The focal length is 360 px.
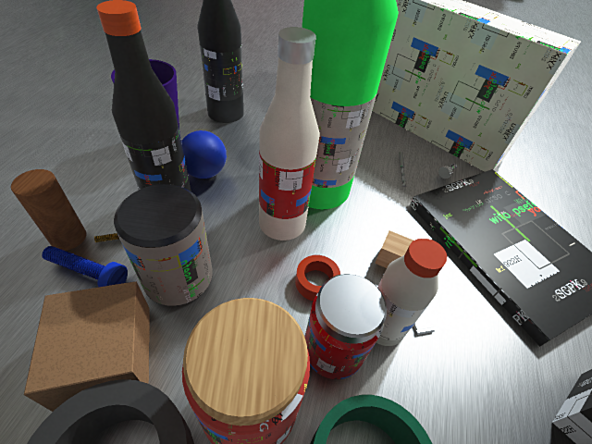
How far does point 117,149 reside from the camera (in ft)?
1.74

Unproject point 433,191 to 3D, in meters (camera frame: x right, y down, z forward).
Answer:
(0.190, -0.043, 0.502)

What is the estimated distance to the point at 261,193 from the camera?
0.41 m

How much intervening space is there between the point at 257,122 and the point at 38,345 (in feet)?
1.42

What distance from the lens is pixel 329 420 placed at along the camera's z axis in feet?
0.91

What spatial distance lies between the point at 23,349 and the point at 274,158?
0.29 meters

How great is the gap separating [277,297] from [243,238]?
9.0 centimetres

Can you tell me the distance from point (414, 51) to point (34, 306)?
58.3 cm

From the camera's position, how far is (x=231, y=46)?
19.96 inches

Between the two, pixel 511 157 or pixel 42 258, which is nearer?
pixel 42 258

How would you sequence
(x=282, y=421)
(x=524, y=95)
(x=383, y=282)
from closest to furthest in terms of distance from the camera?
(x=282, y=421) < (x=383, y=282) < (x=524, y=95)

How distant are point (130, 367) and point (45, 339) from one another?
0.247 feet

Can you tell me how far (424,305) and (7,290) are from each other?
411mm

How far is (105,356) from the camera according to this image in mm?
288

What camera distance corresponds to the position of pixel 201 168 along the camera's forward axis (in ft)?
1.53

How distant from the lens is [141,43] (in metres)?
0.32

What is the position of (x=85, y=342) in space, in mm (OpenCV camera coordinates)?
(-170, 98, 294)

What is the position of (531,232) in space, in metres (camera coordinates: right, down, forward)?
(0.301, 0.014, 0.465)

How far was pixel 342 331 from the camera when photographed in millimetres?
273

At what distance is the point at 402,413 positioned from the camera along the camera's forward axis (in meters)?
0.28

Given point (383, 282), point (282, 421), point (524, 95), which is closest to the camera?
point (282, 421)

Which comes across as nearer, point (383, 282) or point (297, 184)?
point (383, 282)
